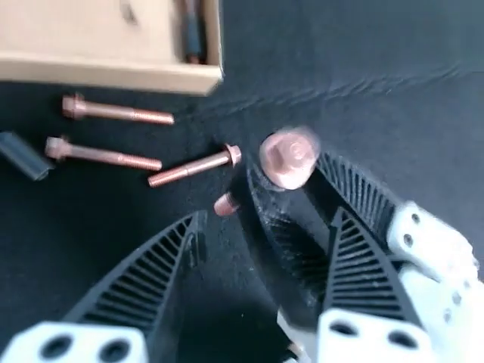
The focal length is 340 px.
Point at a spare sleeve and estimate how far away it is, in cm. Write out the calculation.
Location: (22, 154)
Edges: (14, 166), (30, 146)
Span in the image = √((30 − 14)² + (166 − 146)²) = 26 px
Actual span ≈ 1.7 cm
Depth = focal length × actual span ÷ span in the image = 340 × 1.7 ÷ 26 = 22.2 cm
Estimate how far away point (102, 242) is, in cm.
24.4
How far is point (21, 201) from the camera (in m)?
0.231
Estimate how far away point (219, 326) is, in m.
0.261
